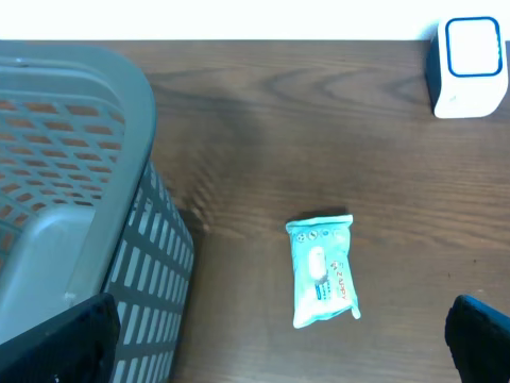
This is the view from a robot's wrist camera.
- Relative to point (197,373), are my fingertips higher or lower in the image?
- Higher.
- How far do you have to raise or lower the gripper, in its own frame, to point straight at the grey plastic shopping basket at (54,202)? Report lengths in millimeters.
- Down by 132 millimetres.
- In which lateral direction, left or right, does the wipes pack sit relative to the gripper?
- Right.
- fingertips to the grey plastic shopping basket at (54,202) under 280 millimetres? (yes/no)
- No.
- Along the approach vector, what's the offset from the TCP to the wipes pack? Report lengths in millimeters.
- 229 millimetres.
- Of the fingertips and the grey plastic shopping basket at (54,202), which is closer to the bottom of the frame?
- The fingertips.
